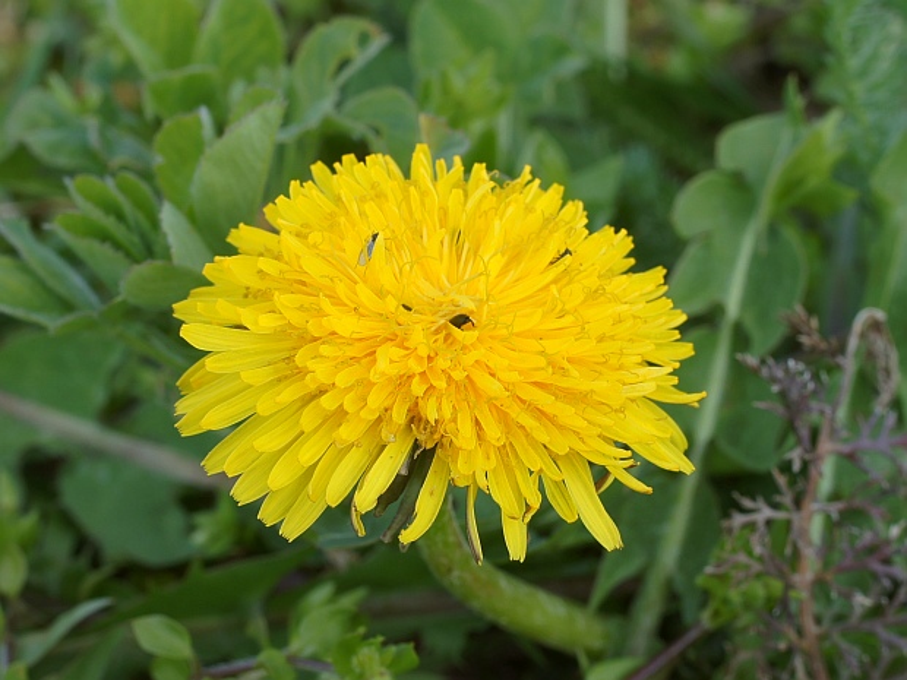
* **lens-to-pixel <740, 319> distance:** 15.1 centimeters
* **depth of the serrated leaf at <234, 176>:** 12.9 centimeters
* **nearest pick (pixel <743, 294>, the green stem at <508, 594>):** the green stem at <508, 594>
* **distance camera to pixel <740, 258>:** 15.0 centimeters
